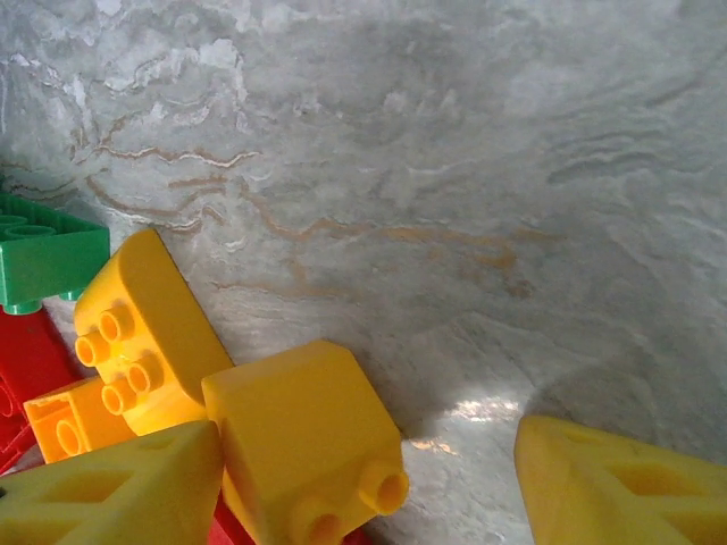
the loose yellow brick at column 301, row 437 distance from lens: 0.088 meters
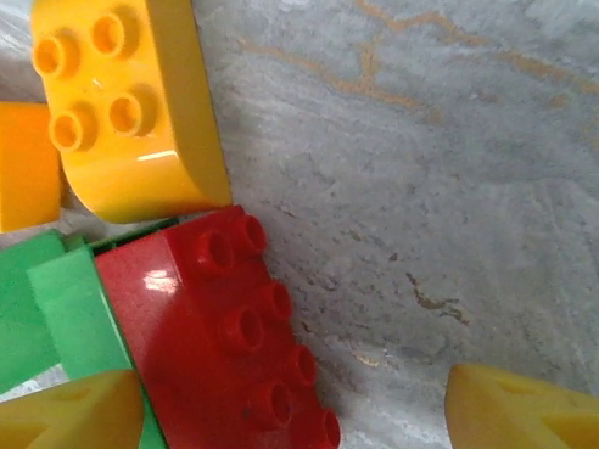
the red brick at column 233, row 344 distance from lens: 0.090 meters
